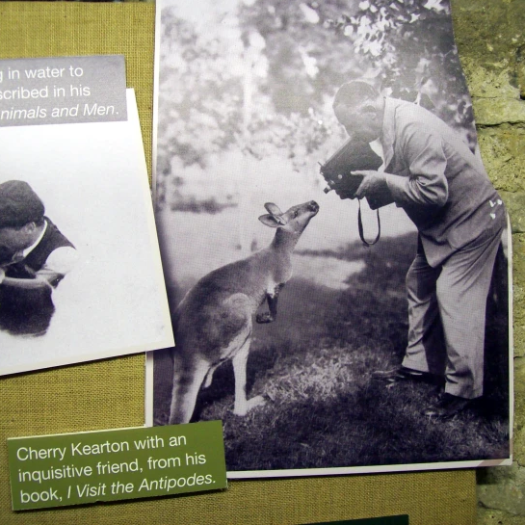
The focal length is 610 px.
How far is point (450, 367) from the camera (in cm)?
41.8
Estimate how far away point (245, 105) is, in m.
0.411
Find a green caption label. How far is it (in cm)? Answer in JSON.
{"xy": [115, 465], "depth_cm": 39.6}
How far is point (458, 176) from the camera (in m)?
0.421
